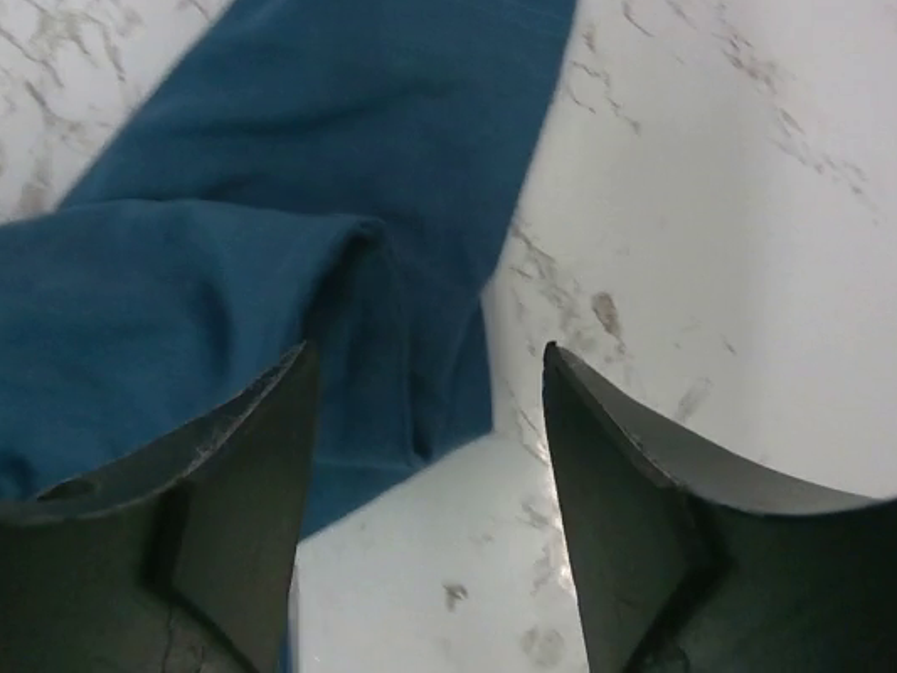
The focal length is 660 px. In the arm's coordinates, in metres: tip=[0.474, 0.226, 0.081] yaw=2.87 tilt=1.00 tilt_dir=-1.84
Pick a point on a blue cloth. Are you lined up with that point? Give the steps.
Blue cloth: pixel (315, 177)
Spot straight below the gripper: (432, 361)
Error right in the picture ~ -0.035 m
Error up in the picture ~ 0.057 m
Picture right, in the arm's axes = (cos(yaw), sin(yaw)) = (cos(2.87), sin(2.87)) = (-0.963, 0.268)
Picture up, in the arm's axes = (-sin(yaw), cos(yaw)) = (-0.268, -0.963)
Move = error right * picture right + error up * picture up = -0.035 * (-0.963, 0.268) + 0.057 * (-0.268, -0.963) = (0.018, -0.064) m
New position = tip + move = (0.474, 0.226) + (0.018, -0.064) = (0.492, 0.162) m
Distance to move = sqrt(0.018**2 + (-0.064)**2) = 0.066 m
Lined up (within 0.02 m)? 0.066 >= 0.02, so no
